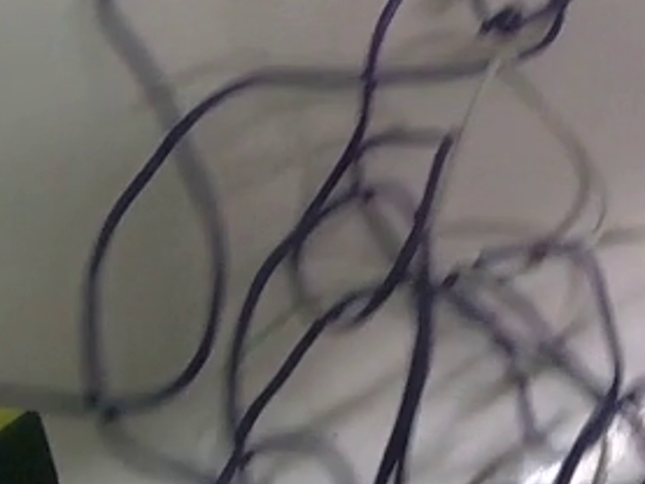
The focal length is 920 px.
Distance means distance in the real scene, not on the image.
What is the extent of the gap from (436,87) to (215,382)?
6.5cm

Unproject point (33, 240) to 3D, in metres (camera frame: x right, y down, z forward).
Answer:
(-0.045, -0.001, 0.155)

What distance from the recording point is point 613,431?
177mm

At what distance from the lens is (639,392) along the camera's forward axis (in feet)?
0.584

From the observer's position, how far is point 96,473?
0.517 ft

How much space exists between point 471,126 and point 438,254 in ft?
0.081

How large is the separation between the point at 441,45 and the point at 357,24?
0.016m

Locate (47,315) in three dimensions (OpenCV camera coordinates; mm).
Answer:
(-43, 11, 155)

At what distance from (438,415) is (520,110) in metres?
0.058

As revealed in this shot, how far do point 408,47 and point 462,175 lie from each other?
2.6 centimetres

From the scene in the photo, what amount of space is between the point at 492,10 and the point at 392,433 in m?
0.080

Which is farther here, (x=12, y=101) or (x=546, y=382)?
(x=546, y=382)

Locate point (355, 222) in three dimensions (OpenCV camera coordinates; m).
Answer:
(0.006, -0.004, 0.166)

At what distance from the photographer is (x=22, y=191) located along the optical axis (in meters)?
0.154

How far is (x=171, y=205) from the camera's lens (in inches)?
6.25

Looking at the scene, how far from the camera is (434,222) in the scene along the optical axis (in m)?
0.169

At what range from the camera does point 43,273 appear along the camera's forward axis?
0.509ft

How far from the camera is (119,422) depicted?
0.158 m

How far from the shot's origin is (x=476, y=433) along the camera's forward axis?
0.171 m
